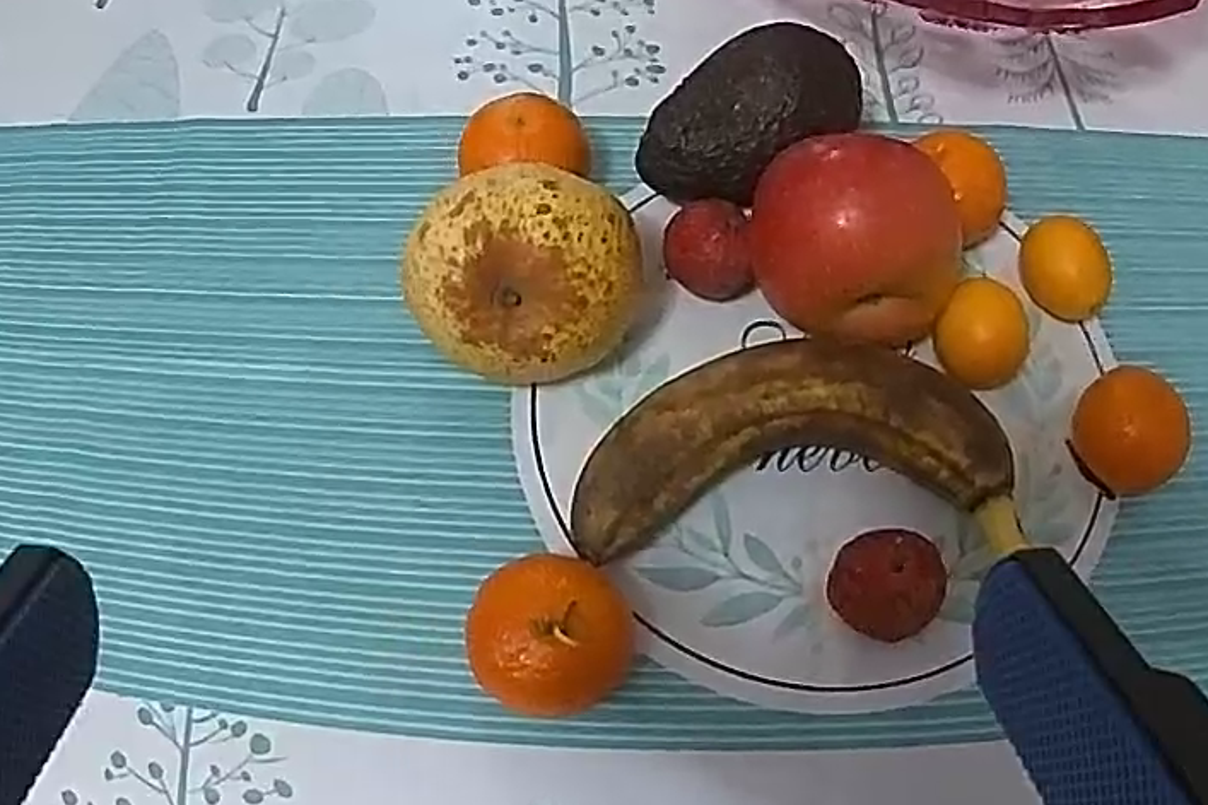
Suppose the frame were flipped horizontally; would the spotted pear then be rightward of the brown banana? yes
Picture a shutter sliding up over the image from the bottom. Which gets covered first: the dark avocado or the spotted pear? the spotted pear
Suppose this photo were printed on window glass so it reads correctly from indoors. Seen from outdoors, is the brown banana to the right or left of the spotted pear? left
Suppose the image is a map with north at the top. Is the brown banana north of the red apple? no
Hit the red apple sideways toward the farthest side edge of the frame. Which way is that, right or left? left
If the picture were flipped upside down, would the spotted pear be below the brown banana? yes
